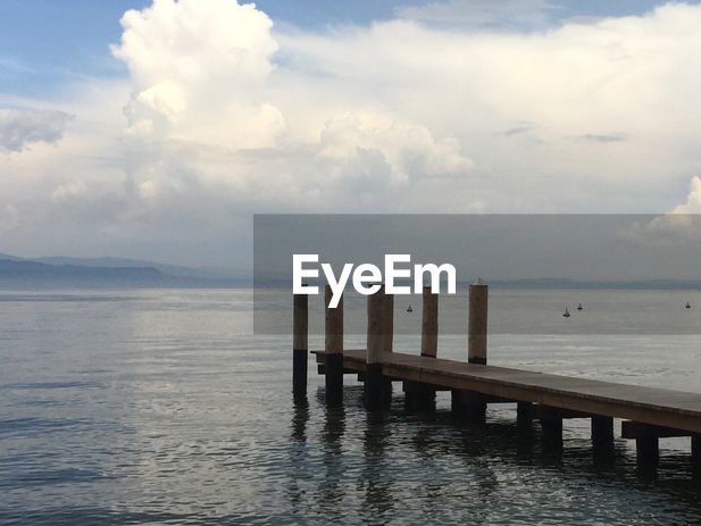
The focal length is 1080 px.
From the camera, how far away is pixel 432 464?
2094 cm

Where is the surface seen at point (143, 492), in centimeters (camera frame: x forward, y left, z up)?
(1835, 339, -382)

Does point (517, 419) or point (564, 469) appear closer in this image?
point (564, 469)

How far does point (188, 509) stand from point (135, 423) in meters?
10.9

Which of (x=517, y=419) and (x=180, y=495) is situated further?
(x=517, y=419)

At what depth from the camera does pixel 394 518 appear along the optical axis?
16.0 meters

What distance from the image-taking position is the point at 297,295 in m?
35.4

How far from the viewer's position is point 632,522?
613 inches

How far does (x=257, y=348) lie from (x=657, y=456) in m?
40.9

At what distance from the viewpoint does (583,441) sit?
23.8 m

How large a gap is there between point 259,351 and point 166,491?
3761cm

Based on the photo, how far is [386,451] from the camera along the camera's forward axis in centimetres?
2261

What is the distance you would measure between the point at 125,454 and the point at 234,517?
22.0ft

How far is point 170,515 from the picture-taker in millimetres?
16440

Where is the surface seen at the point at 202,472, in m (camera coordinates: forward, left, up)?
(20.28, 2.69, -3.87)

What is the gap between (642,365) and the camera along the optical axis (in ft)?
152

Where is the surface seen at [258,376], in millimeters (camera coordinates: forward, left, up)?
(40718, 3361, -4254)

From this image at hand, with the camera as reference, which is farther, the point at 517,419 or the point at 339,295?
the point at 339,295

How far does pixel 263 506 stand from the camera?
672 inches

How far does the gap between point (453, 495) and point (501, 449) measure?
5.32m

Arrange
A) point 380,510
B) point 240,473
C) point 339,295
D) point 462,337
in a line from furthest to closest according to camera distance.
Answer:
1. point 462,337
2. point 339,295
3. point 240,473
4. point 380,510

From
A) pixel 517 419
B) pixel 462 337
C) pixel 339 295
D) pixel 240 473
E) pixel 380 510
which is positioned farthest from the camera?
pixel 462 337

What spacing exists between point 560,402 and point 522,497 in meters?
4.69
